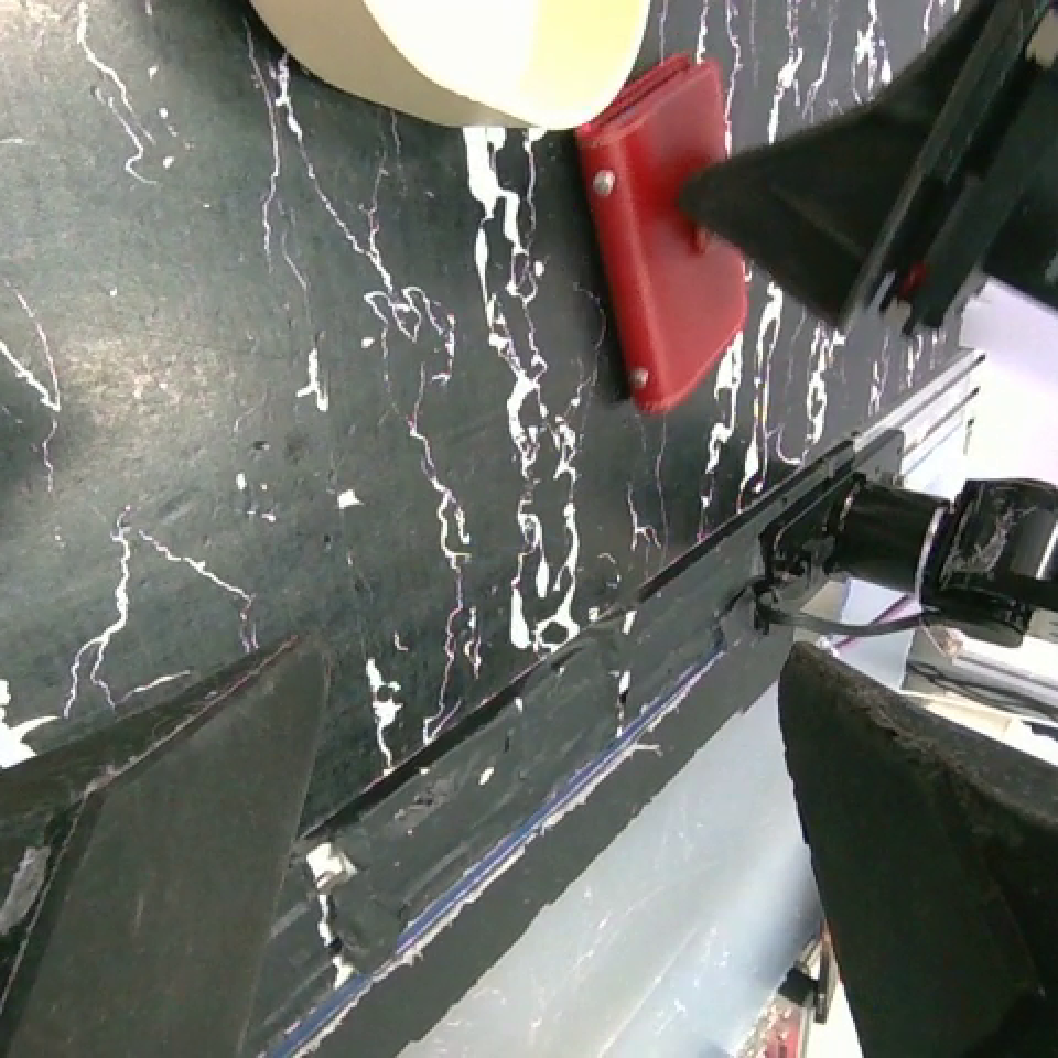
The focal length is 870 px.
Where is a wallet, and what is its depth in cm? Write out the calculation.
Pixel: (673, 276)
Opposite edges: (644, 75), (684, 397)
Apparent size = sqrt((684 - 644)^2 + (397 - 75)^2) = 324 px
Physical size: about 11.1 cm
Distance from the camera = focal length * physical size / apparent size = 870 * 11.1 / 324 = 29.8 cm
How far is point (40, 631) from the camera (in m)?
0.182
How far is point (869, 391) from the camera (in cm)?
54.6
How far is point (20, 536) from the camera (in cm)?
17.4
